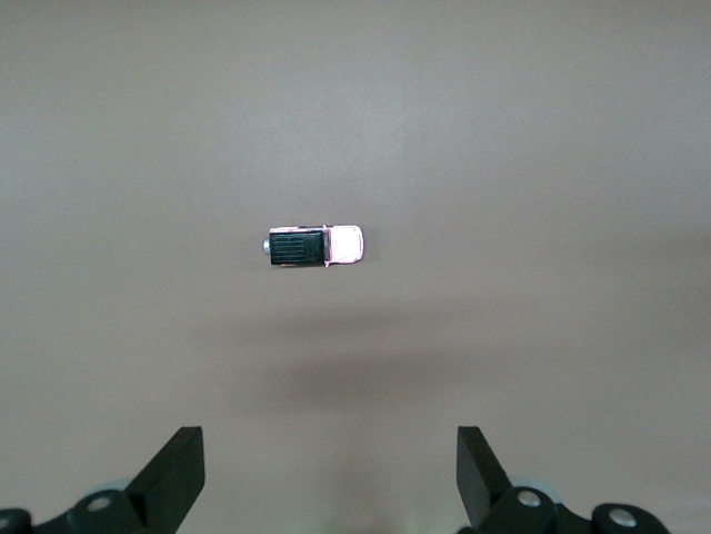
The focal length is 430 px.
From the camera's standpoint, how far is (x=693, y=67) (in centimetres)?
56.6

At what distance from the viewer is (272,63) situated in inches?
22.26

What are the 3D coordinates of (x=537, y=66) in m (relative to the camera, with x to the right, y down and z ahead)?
(0.236, -0.272, 0.566)

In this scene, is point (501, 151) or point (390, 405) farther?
point (390, 405)

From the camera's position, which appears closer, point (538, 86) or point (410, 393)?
point (538, 86)

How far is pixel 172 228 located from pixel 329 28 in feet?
1.12

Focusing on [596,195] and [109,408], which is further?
[109,408]

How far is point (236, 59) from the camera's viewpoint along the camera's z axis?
56.4 centimetres

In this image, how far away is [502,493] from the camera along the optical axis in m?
0.11

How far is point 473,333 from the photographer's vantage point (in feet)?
2.05

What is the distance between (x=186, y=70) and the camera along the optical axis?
56.7cm

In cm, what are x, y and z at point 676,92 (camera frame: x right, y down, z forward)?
(42.4, -23.9, 57.1)

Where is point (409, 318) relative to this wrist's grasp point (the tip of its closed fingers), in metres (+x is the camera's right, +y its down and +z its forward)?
(0.083, 0.005, 0.458)

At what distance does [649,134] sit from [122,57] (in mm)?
714

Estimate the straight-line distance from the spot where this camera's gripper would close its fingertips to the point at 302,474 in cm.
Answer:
56.3

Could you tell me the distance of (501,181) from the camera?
23.25 inches

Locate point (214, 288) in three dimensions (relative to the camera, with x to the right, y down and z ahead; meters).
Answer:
(-0.206, 0.024, 0.616)

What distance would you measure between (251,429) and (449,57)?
599mm

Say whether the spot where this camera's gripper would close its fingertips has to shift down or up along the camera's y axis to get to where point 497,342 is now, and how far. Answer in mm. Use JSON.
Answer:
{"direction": "down", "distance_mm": 40}

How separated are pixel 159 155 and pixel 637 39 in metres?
0.65

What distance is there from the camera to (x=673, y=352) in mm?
630

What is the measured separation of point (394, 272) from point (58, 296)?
1.598ft

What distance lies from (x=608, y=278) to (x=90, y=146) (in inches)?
29.38

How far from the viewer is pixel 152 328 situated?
2.051 ft

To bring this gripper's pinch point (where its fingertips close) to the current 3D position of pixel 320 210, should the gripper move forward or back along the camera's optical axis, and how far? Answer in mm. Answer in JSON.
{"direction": "forward", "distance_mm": 433}
